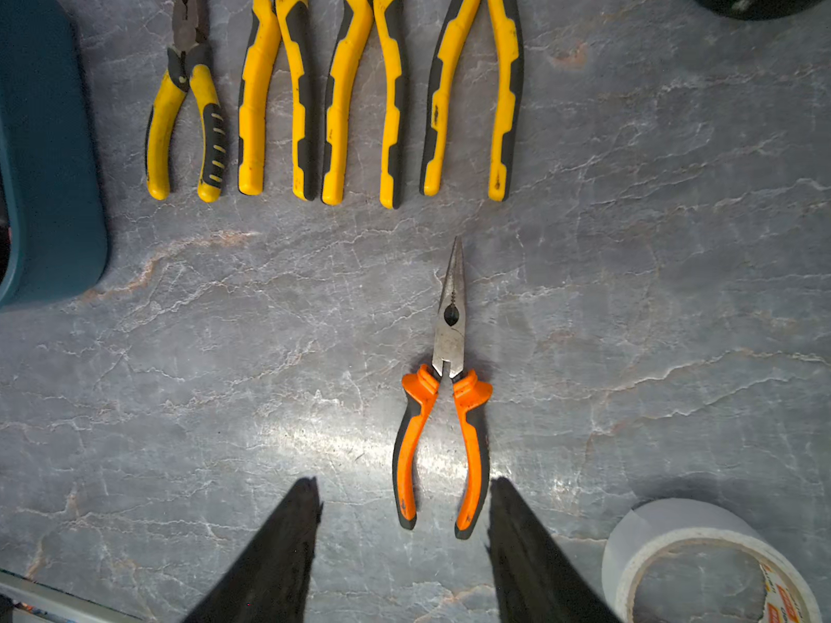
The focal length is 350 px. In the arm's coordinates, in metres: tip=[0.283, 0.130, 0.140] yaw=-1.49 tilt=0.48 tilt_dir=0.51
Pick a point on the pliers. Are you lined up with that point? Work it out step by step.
Pliers: at (421, 383)
Where the gripper would land: (441, 388)
Error right in the image: about -0.011 m
Error up in the image: about 0.004 m
Image right, in the arm's axes = (cos(yaw), sin(yaw)) = (cos(-1.49), sin(-1.49)) = (0.081, -0.997)
Image up, in the arm's axes = (-sin(yaw), cos(yaw)) = (0.997, 0.081)
Move = error right * image right + error up * image up = -0.011 * (0.081, -0.997) + 0.004 * (0.997, 0.081) = (0.003, 0.011) m
Goal = tip + move = (0.283, 0.130) + (0.003, 0.011) = (0.286, 0.141) m
Distance to move = sqrt(0.003^2 + 0.011^2) = 0.011 m
Lined up (within 0.02 m)? 0.011 < 0.02, so yes
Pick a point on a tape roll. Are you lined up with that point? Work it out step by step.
Tape roll: at (668, 524)
Where the gripper would land: (441, 388)
Error right in the image: about 0.118 m
Error up in the image: about -0.058 m
Image right, in the arm's axes = (cos(yaw), sin(yaw)) = (cos(-1.49), sin(-1.49)) = (0.081, -0.997)
Image up, in the arm's axes = (-sin(yaw), cos(yaw)) = (0.997, 0.081)
Move = error right * image right + error up * image up = 0.118 * (0.081, -0.997) + (-0.058) * (0.997, 0.081) = (-0.048, -0.122) m
Goal = tip + move = (0.283, 0.130) + (-0.048, -0.122) = (0.235, 0.008) m
Distance to move = sqrt((-0.048)^2 + (-0.122)^2) = 0.131 m
Lined up (within 0.02 m)? 0.131 >= 0.02, so no
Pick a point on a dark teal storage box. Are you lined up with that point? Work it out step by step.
Dark teal storage box: at (22, 27)
Where the gripper would land: (441, 388)
Error right in the image: about -0.270 m
Error up in the image: about 0.211 m
Image right, in the arm's axes = (cos(yaw), sin(yaw)) = (cos(-1.49), sin(-1.49)) = (0.081, -0.997)
Image up, in the arm's axes = (-sin(yaw), cos(yaw)) = (0.997, 0.081)
Move = error right * image right + error up * image up = -0.270 * (0.081, -0.997) + 0.211 * (0.997, 0.081) = (0.188, 0.286) m
Goal = tip + move = (0.283, 0.130) + (0.188, 0.286) = (0.471, 0.416) m
Distance to move = sqrt(0.188^2 + 0.286^2) = 0.342 m
Lined up (within 0.02 m)? 0.342 >= 0.02, so no
